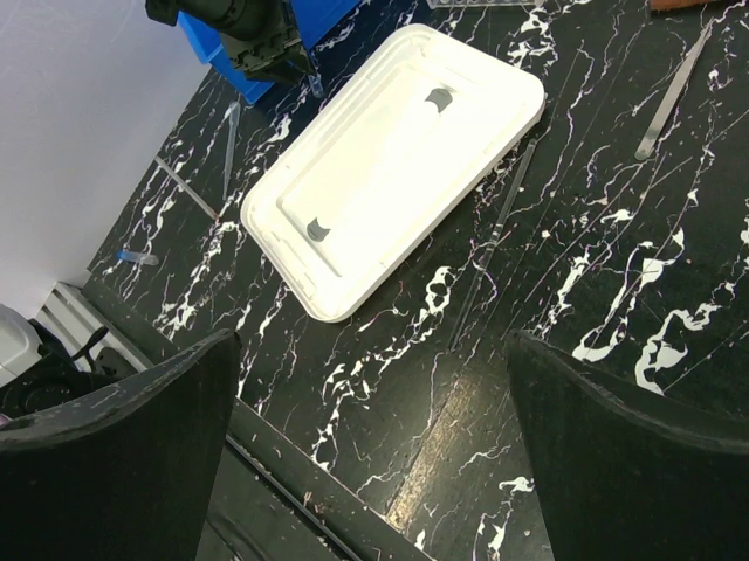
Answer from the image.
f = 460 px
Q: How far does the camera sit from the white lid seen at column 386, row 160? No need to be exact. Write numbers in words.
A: Forty-seven centimetres.
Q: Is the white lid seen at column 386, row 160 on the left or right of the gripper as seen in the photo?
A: Right.
